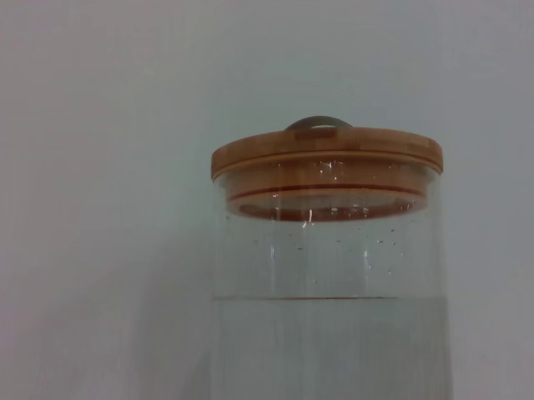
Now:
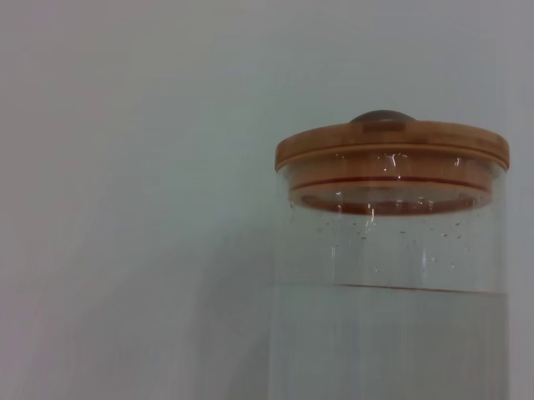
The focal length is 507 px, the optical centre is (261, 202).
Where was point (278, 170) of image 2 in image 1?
[214, 180]
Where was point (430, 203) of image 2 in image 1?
[365, 210]
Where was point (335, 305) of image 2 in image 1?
[274, 318]
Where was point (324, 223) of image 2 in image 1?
[261, 234]
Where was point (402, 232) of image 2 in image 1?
[339, 240]
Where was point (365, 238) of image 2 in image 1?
[303, 248]
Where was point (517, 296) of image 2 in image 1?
[461, 295]
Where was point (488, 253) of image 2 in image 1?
[431, 254]
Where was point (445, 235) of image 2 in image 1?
[382, 241]
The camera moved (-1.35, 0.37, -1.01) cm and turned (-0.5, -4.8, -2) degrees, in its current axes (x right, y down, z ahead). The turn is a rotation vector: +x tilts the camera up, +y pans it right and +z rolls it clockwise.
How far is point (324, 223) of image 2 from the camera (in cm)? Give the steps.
Same point in image 1: (261, 234)
Lens distortion: small
Corrected for the turn = (261, 234) rotated by (0.5, 4.8, 2) degrees = (303, 230)
Parallax in x = 303 - 324 = -21 px
Pixels from centre = 303 - 261 = 42 px
Depth = (focal length * move right - pixels from centre * move ahead) / parallax = (507 * (-1.35) - 42 * (-1.01)) / (-21) = (-684.45 - (-42.42)) / (-21) = -642.03 / (-21) = 30.6 cm
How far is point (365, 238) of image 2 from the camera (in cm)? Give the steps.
Same point in image 1: (303, 248)
Lens distortion: small
Corrected for the turn = (303, 248) rotated by (0.5, 4.8, 2) degrees = (345, 246)
Parallax in x = 345 - 365 = -20 px
Pixels from centre = 345 - 261 = 84 px
Depth = (focal length * move right - pixels from centre * move ahead) / parallax = (507 * (-1.35) - 84 * (-1.01)) / (-20) = (-684.45 - (-84.84)) / (-20) = -599.61 / (-20) = 30.0 cm
